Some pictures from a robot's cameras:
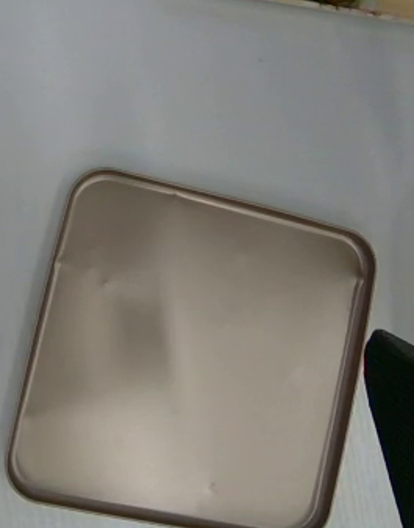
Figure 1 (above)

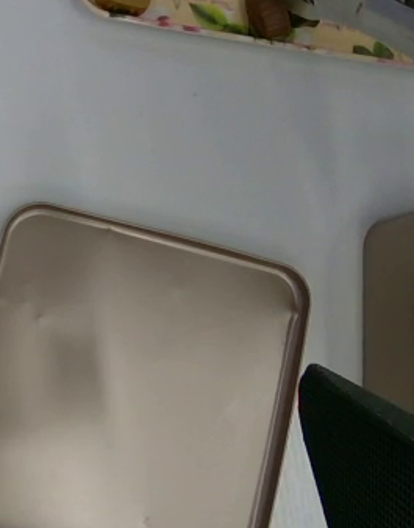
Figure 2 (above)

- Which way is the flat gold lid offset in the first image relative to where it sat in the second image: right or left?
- Right
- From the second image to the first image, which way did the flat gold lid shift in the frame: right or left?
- Right
